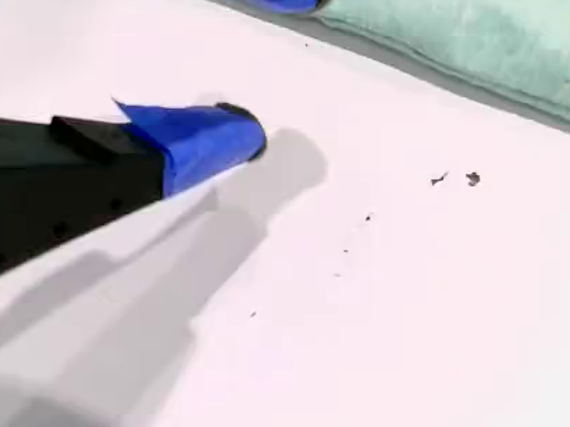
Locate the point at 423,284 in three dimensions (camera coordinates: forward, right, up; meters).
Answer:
(0.139, 0.032, -0.018)

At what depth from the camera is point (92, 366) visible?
6.00 inches

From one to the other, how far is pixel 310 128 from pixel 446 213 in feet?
0.160

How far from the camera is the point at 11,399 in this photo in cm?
15.4

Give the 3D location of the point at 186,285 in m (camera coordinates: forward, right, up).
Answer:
(0.156, -0.024, -0.020)

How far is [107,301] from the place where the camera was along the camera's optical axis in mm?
160

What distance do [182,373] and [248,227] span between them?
1.60 inches

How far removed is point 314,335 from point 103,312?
2.17 inches

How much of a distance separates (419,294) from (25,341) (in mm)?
98

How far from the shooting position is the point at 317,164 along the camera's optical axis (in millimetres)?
163

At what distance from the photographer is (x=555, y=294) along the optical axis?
0.426 feet

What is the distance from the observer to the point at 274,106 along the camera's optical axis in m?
0.177

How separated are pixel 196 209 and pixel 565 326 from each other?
0.313ft

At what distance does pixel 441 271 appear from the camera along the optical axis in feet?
0.457

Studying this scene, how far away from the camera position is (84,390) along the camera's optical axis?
15.0 centimetres

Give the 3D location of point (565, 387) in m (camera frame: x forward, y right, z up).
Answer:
(0.121, 0.055, -0.037)

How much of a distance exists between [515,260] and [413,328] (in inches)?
1.13

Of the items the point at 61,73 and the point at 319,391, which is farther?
the point at 61,73

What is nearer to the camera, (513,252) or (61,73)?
(513,252)

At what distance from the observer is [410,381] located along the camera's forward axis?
0.426 ft

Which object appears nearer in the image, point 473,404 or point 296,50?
point 473,404
